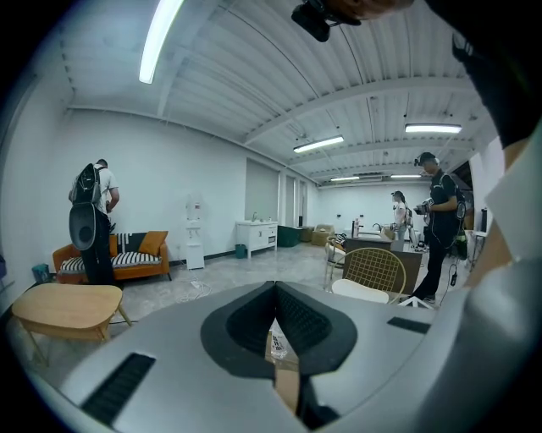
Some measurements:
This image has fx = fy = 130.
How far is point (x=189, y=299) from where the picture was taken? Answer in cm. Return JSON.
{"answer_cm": 115.1}
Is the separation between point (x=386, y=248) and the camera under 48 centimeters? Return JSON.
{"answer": false}
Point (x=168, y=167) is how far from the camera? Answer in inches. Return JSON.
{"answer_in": 73.2}
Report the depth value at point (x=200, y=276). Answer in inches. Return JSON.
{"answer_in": 68.2}
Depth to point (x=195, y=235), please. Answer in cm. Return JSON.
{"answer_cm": 196.5}
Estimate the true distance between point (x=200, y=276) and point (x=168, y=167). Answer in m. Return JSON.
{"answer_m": 1.967}
